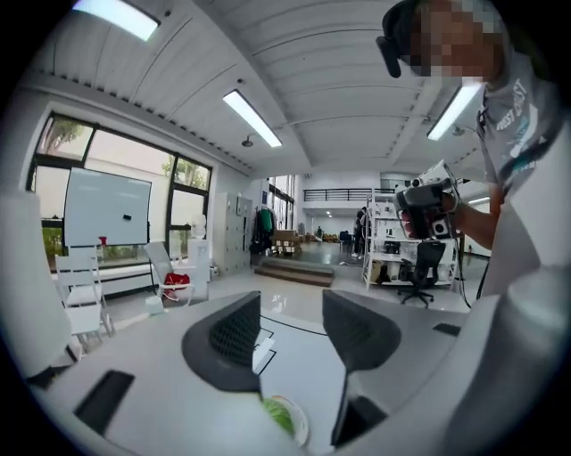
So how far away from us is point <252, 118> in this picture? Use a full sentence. Point <252, 118> is at a depth of 1.42 m.
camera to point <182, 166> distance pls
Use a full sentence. In camera coordinates, point <182, 166> has a depth of 2.26 m.
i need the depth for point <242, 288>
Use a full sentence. The z-distance from the camera to point <242, 288> is 2.27 m.
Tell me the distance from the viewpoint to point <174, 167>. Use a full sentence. Point <174, 167> sits 2.09 m from the camera.
